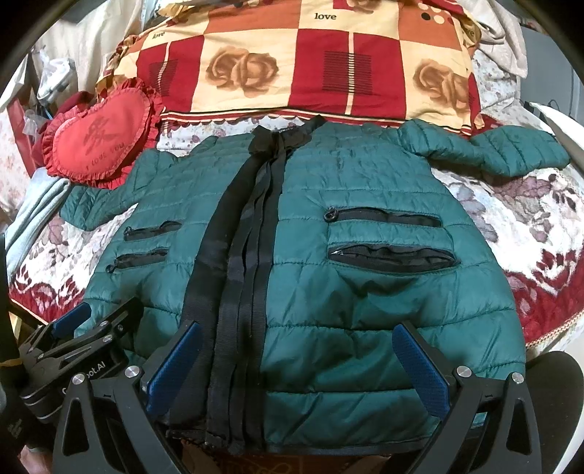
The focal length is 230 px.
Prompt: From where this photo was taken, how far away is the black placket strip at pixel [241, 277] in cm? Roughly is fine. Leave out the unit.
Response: 18

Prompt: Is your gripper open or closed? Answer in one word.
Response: Open

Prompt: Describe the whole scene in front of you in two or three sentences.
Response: A dark green quilted jacket with black front strips and zipped pockets is spread out on a floral-patterned cover. Behind it are a red and orange checked fabric with rose prints and a red ruffled cushion. Black gripper parts with blue pads show at the lower left and lower right.

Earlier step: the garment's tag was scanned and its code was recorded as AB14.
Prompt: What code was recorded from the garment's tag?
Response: AB14

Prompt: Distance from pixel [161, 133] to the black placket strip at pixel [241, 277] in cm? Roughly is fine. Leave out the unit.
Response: 60

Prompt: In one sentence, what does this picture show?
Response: It shows a green padded jacket laid out on a floral cover, with black and blue gripper fingers in the foreground.

